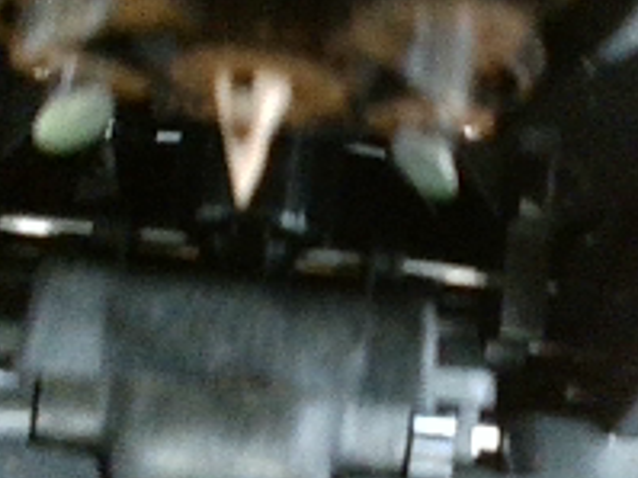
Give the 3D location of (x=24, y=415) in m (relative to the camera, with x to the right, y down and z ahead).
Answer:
(-0.029, 0.018, 0.100)

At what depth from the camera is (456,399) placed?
97mm

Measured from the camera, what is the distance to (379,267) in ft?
0.386

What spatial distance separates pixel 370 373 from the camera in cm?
7.4

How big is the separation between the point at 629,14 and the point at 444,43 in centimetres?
1.9

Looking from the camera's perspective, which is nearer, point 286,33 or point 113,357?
point 286,33

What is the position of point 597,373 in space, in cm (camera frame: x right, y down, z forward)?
(3.3, 1.6, 11.5)

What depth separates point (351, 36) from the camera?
5.0cm

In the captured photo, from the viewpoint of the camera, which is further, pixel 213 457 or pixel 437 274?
pixel 437 274

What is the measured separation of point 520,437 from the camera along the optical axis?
107mm

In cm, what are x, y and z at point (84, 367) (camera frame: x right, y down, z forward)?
(-1.7, 0.9, 7.2)

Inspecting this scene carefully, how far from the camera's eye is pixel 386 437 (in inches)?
4.00

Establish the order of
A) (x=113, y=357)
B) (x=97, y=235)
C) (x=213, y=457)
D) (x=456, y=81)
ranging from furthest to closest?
1. (x=97, y=235)
2. (x=213, y=457)
3. (x=113, y=357)
4. (x=456, y=81)

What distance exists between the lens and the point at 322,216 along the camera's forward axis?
0.351ft

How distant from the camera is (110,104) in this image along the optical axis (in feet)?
0.206

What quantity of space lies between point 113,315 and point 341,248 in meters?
0.049

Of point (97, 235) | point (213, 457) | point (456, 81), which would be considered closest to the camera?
point (456, 81)

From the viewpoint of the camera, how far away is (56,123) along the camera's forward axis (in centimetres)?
6.1

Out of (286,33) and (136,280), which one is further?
(136,280)

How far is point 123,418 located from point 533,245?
0.168 ft
